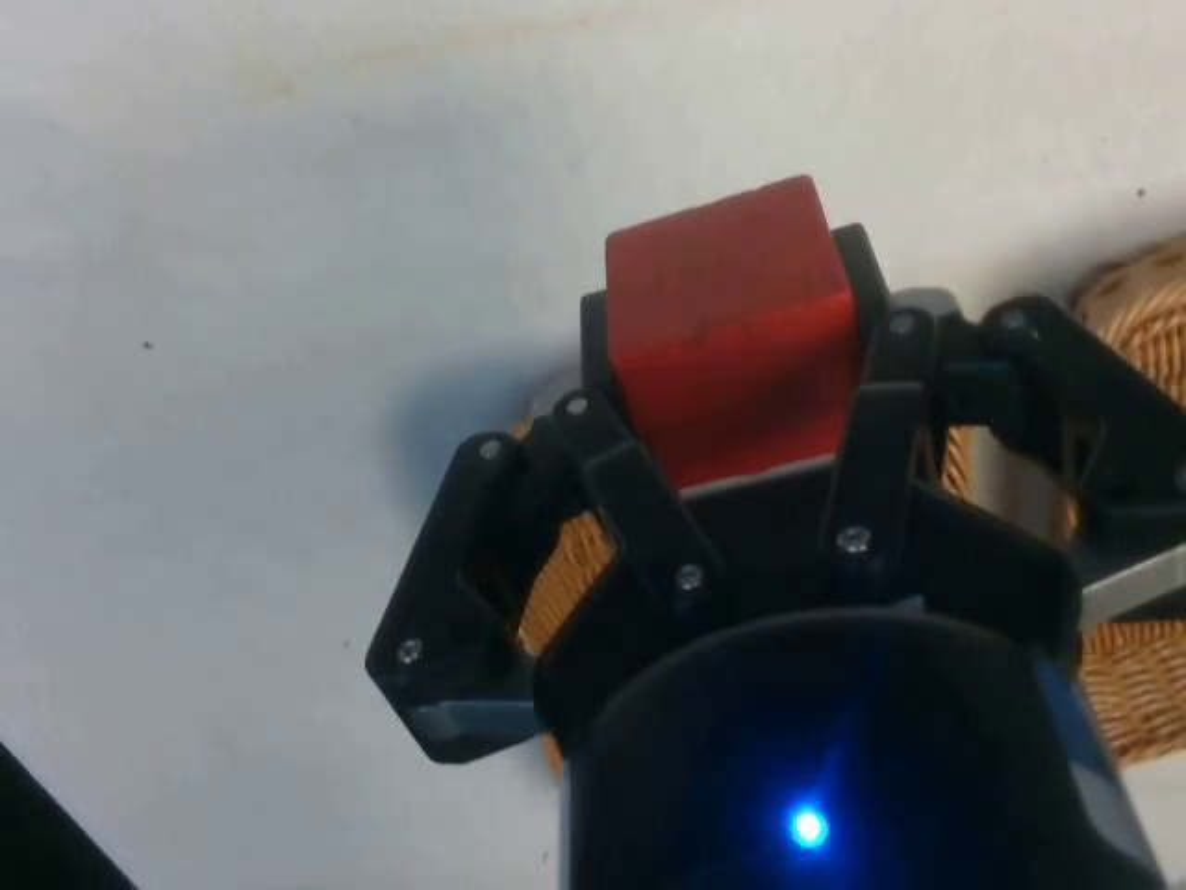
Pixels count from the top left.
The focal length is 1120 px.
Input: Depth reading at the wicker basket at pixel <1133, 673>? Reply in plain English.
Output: Close to 59.5 centimeters.
